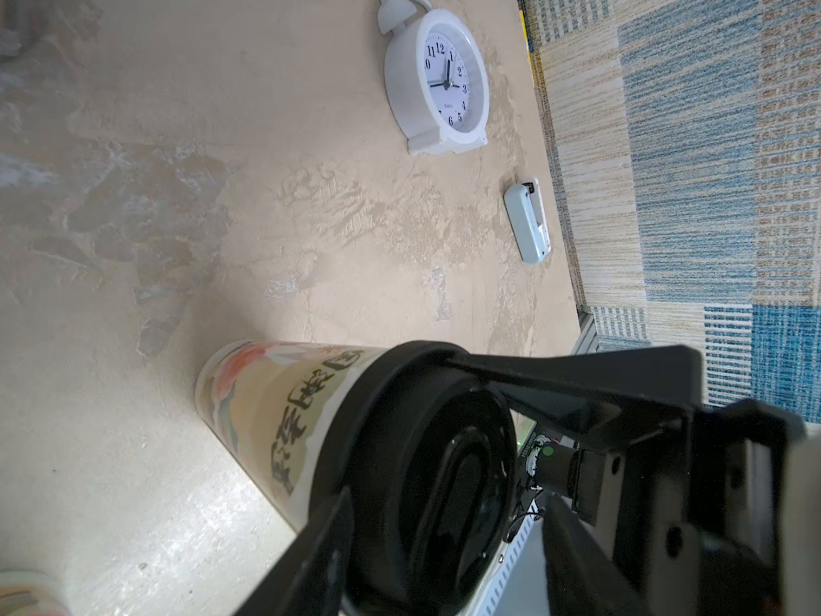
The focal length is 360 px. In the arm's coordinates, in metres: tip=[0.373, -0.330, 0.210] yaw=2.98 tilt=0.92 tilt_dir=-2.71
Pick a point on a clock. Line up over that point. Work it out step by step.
Clock: pixel (436, 81)
Where the gripper would land: (412, 497)
Gap right in the image ≈ 0.158 m
Gap up in the image ≈ 0.233 m
Image right, in the arm's axes = (cos(yaw), sin(yaw)) = (cos(2.98), sin(2.98)) = (-0.987, 0.161)
Image up, in the arm's axes = (-sin(yaw), cos(yaw)) = (-0.161, -0.987)
Move = gap right × image right + gap up × image up = 0.158 × (-0.987, 0.161) + 0.233 × (-0.161, -0.987) = (-0.193, -0.205) m
New position = tip + move = (0.373, -0.330) + (-0.193, -0.205) = (0.180, -0.535) m
Length of the move = √((-0.193)² + (-0.205)²) = 0.282 m
Lined up to begin with (within 0.02 m)? 0.282 ≥ 0.02, so no
